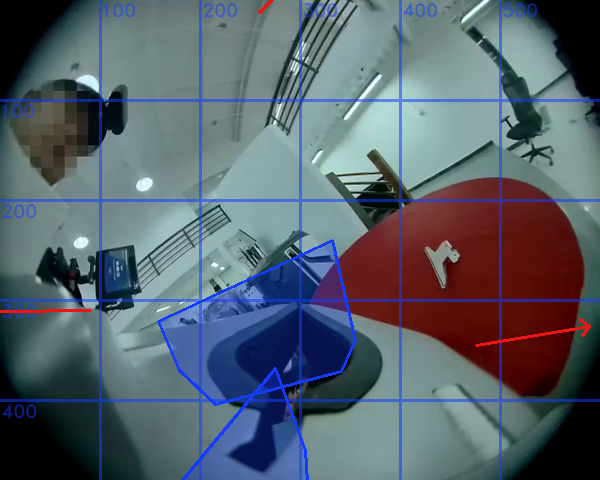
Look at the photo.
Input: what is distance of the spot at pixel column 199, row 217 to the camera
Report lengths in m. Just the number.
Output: 4.51
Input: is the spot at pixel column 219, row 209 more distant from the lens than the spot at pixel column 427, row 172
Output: Yes.
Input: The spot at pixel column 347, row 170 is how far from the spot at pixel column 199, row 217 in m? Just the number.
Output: 5.21
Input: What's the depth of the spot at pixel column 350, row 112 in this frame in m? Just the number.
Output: 2.34
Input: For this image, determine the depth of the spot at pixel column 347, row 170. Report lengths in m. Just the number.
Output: 3.72
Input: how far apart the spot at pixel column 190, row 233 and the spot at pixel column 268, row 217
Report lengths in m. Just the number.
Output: 3.96
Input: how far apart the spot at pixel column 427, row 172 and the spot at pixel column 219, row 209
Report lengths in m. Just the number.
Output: 6.52
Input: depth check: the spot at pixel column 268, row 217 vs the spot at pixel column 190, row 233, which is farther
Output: spot at pixel column 190, row 233
